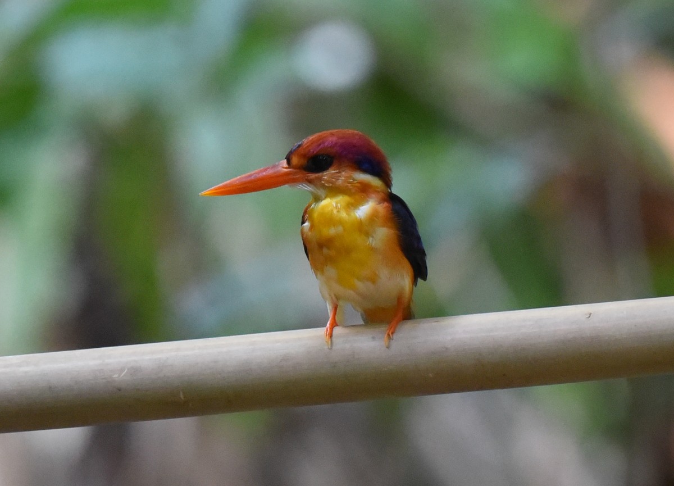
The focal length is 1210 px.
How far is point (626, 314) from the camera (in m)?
0.374
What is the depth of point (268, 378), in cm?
38.5
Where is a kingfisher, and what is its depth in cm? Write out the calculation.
Pixel: (348, 226)
Opposite edges: (300, 141), (405, 319)
Size in pixels = sqrt((405 - 300)^2 + (319 - 141)^2) = 207 px
Actual size ≈ 7.6 cm
Depth = focal length * actual size / size in pixels = 1210 * 7.6 / 207 = 44.4 cm
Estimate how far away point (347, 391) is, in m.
0.391
